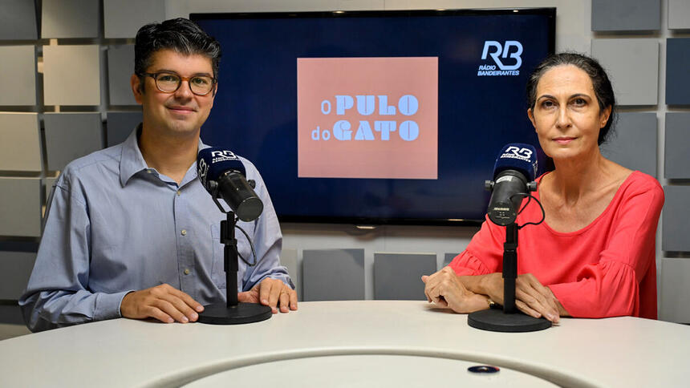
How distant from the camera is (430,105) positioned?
11.1 ft

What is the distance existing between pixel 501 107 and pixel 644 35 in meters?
0.80

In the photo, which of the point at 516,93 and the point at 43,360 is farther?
the point at 516,93

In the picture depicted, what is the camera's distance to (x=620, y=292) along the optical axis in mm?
1729

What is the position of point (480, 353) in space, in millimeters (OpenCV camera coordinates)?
(292, 344, 1382)

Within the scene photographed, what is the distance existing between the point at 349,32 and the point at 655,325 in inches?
91.0

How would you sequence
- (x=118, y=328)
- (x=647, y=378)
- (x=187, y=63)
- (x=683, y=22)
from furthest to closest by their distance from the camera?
(x=683, y=22) → (x=187, y=63) → (x=118, y=328) → (x=647, y=378)

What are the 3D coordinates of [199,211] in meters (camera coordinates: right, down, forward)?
(-0.47, 0.06, 2.09)

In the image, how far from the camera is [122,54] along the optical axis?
3.56 m

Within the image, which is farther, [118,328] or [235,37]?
[235,37]

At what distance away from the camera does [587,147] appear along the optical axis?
6.53ft

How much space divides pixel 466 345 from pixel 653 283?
3.02ft

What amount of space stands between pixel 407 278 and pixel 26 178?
2.26 meters

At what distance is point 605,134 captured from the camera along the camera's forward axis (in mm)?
2201

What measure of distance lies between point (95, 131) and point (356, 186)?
59.4 inches

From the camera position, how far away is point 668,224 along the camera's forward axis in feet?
10.7

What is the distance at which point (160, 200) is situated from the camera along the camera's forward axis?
2049mm

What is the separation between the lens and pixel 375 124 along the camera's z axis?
343cm

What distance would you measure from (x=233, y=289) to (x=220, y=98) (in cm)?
203

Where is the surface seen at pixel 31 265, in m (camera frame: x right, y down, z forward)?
(-1.82, 0.42, 3.73)

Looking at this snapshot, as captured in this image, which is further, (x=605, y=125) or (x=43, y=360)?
(x=605, y=125)

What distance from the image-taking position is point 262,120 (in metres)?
3.53

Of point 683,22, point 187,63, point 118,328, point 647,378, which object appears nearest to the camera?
point 647,378
